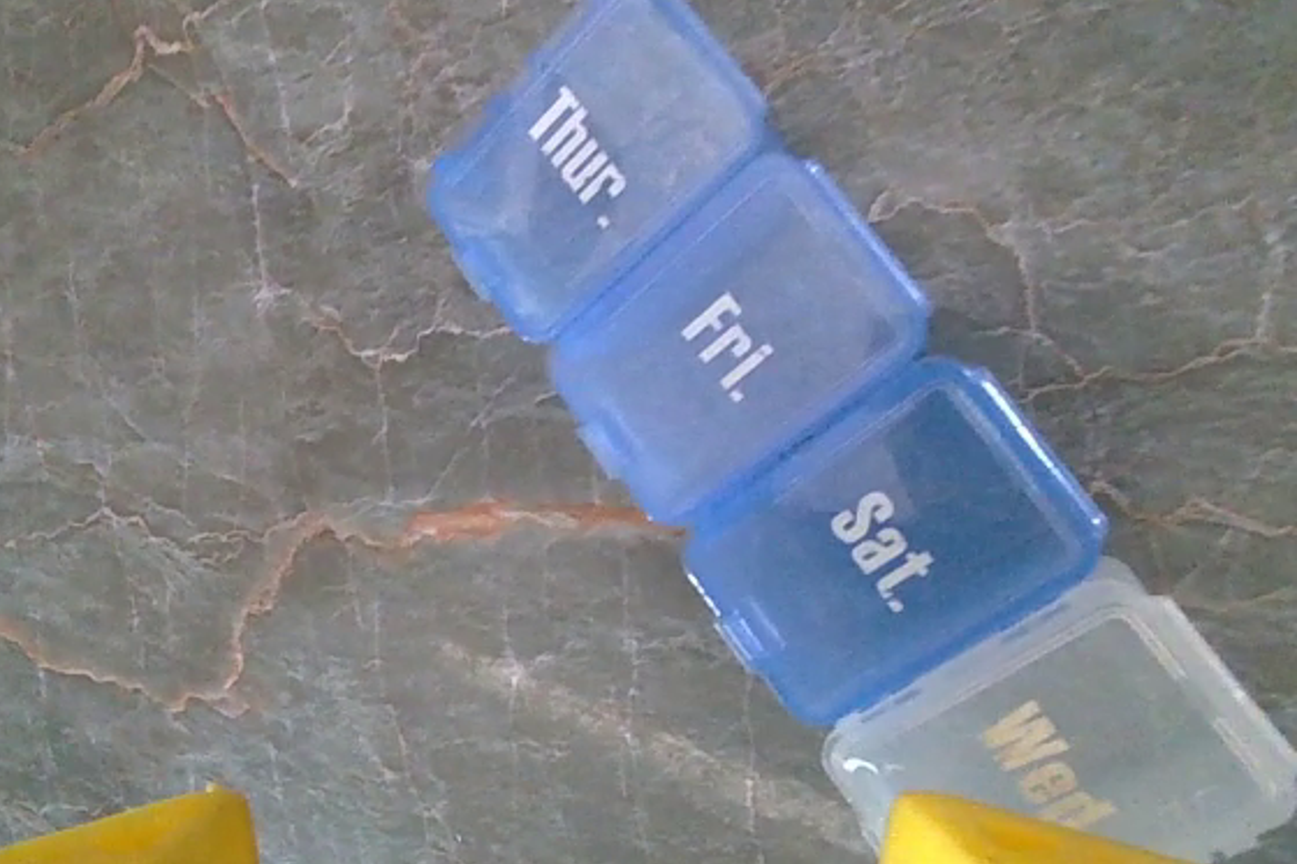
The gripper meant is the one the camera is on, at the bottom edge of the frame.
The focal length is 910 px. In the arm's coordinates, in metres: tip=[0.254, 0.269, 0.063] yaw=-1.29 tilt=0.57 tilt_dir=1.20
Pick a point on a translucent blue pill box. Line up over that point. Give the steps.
Translucent blue pill box: pixel (770, 311)
Spot straight below the gripper: (709, 699)
Offset right in the picture ≈ 0.014 m
Offset up in the picture ≈ 0.054 m
Picture right, in the arm's axes = (cos(yaw), sin(yaw)) = (cos(-1.29), sin(-1.29)) = (0.277, -0.961)
Picture up, in the arm's axes = (-sin(yaw), cos(yaw)) = (0.961, 0.277)
Move = offset right · picture right + offset up · picture up = 0.014 · (0.277, -0.961) + 0.054 · (0.961, 0.277) = (0.056, 0.002) m
New position = tip + move = (0.254, 0.269) + (0.056, 0.002) = (0.310, 0.271) m
Length of the move = √(0.056² + 0.002²) = 0.056 m
Lined up before moving (within 0.02 m)? 0.056 ≥ 0.02, so no
